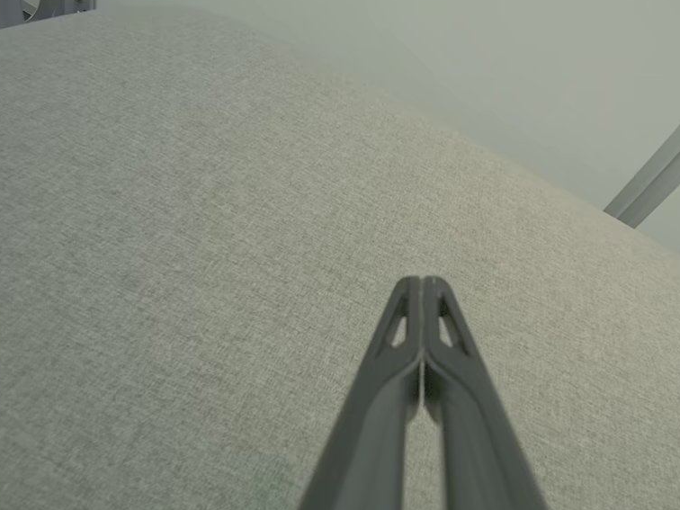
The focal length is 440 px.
Question: Estimate depth: the surface at (118, 470).
a: 148 millimeters b: 36 millimeters c: 301 millimeters d: 73 millimeters
Answer: a: 148 millimeters

Question: what depth is the surface at (660, 12) at
a: 530 millimeters b: 1054 millimeters
Answer: a: 530 millimeters

Question: I need to know: is the surface at (69, 166) over 95 millimeters from the camera?
a: Yes b: No
Answer: a: Yes

Question: nearer the camera? the surface at (586, 58) or the surface at (323, 419)
a: the surface at (323, 419) b: the surface at (586, 58)
Answer: a: the surface at (323, 419)

Question: Could you work out the distance between the surface at (660, 12) and the surface at (69, 166)?
a: 2201 millimeters b: 1239 millimeters c: 697 millimeters
Answer: c: 697 millimeters

